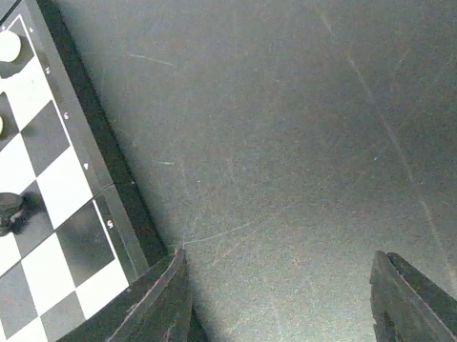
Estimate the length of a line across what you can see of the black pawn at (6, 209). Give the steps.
Physical size: about 2.3 cm
Edge pixels: (6, 192), (6, 233)
Size in the image = 233 - 192 = 41 px
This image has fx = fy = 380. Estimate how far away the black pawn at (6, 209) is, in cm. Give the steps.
Distance = focal length * physical size / size in the image = 380 * 2.3 / 41 = 21.3 cm
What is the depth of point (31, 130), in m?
0.21
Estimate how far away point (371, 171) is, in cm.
14.2
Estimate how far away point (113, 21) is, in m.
0.21
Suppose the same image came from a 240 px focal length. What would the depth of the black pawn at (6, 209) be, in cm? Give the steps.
Distance = focal length * physical size / size in the image = 240 * 2.3 / 41 = 13.5 cm
